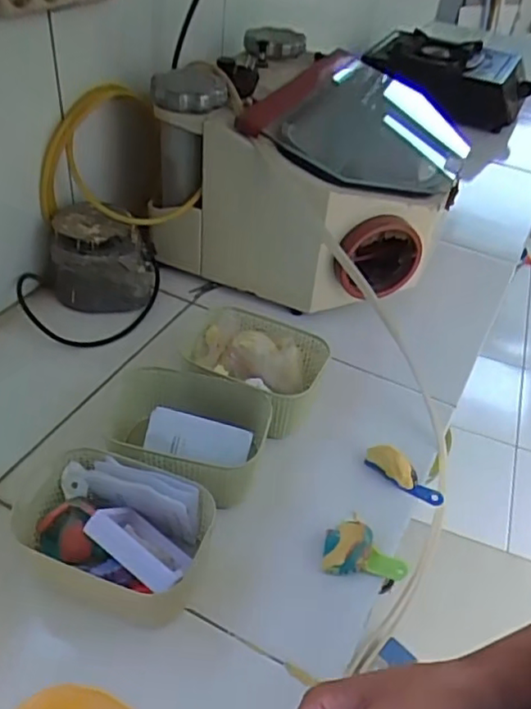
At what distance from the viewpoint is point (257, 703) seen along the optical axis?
0.600m

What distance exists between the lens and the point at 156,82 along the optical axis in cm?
82.8

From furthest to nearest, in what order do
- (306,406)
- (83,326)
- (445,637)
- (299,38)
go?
(445,637), (299,38), (83,326), (306,406)

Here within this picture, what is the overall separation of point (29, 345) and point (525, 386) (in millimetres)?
1849

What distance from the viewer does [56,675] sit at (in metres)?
0.585

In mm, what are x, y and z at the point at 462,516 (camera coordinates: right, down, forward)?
(588, 485, 1809)

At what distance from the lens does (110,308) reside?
859mm

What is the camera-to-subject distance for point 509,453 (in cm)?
187.8

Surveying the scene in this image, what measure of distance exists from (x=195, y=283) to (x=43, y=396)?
0.282 metres

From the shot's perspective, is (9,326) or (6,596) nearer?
(6,596)

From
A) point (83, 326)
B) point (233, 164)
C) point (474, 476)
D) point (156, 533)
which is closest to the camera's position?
point (156, 533)

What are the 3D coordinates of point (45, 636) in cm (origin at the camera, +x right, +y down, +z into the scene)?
(-22.4, 28.6, 59.5)

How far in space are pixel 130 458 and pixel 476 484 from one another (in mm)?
1545

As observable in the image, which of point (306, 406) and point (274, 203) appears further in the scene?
point (274, 203)

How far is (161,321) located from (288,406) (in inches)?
10.57

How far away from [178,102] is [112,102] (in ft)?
0.352

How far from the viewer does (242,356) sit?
726 mm

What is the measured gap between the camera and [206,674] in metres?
0.606

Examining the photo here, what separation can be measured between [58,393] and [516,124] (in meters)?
1.262

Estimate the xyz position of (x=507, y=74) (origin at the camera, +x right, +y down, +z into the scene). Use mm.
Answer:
(572, -660, 1500)

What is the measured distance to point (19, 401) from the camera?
0.789 m

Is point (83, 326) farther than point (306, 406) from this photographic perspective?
Yes

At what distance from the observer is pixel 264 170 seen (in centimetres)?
76.2
